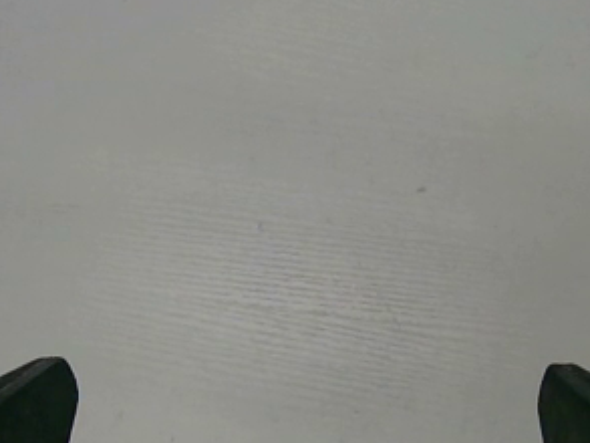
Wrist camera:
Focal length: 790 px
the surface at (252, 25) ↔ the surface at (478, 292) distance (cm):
16.2
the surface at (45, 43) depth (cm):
37.7
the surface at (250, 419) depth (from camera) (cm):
33.3
